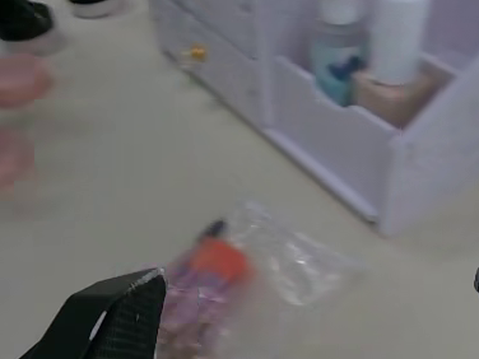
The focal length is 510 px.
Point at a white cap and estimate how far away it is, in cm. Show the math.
Position in the image: (404, 0)
Opposite edges: (372, 27), (423, 37)
Apparent size = √((423 - 372)² + (37 - 27)²) = 52 px
Real size ≈ 2.5 cm
Depth = focal length × real size / apparent size = 510 × 2.5 / 52 = 24.5 cm
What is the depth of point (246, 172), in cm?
33.0
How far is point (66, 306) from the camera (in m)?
0.07
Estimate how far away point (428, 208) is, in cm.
29.5
